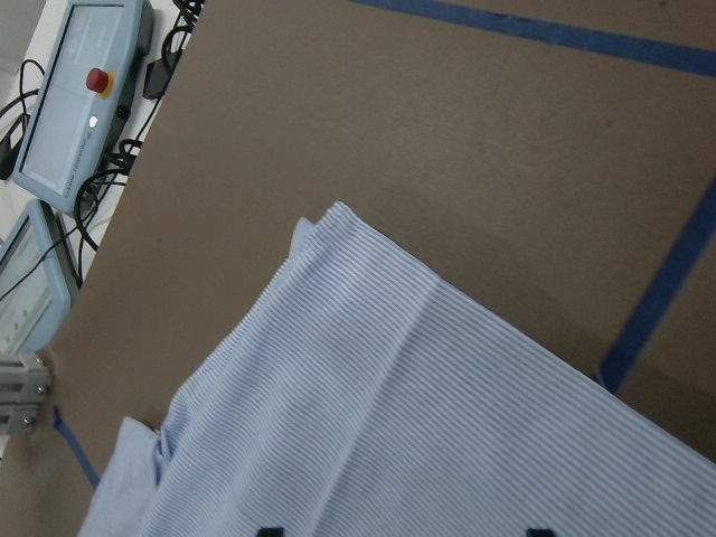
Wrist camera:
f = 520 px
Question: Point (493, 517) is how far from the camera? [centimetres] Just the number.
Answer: 21.5

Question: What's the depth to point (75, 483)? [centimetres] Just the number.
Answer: 41.4

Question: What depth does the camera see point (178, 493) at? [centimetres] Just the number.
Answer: 33.5

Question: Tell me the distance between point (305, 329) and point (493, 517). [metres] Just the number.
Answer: 0.136

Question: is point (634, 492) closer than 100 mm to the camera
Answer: Nope

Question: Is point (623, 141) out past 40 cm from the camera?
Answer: Nope

